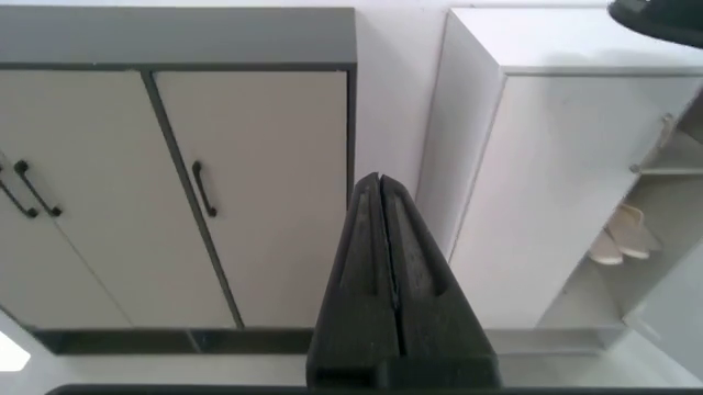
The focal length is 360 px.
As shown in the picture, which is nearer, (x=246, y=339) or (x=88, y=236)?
(x=88, y=236)

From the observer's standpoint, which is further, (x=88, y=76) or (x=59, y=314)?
(x=59, y=314)

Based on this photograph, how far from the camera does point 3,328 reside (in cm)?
92.0

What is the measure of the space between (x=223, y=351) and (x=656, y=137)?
0.98 metres

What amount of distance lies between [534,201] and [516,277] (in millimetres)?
200

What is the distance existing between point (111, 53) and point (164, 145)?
12.7 cm

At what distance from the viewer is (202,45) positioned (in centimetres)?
46.8

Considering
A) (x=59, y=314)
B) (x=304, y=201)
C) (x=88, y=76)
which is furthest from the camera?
(x=59, y=314)

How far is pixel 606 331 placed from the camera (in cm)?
88.2

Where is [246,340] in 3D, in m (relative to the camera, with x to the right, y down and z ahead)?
(-0.268, 0.349, 0.908)

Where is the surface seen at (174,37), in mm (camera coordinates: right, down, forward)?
(-248, -233, 492)

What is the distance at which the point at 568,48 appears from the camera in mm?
471

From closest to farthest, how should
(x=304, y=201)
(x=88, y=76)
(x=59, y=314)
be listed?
1. (x=88, y=76)
2. (x=304, y=201)
3. (x=59, y=314)

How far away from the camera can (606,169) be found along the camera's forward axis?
52.2 cm

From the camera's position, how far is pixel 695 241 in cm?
67.0

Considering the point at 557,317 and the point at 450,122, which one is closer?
the point at 450,122

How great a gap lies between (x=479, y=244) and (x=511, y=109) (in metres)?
0.26

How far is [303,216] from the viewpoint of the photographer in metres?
0.59

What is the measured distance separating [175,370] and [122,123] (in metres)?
0.68

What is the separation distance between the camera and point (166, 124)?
1.551 feet

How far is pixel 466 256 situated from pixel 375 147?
31.5cm

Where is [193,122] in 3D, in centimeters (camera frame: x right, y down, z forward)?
(-21.1, -11.0, 47.4)

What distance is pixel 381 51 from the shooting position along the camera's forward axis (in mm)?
674
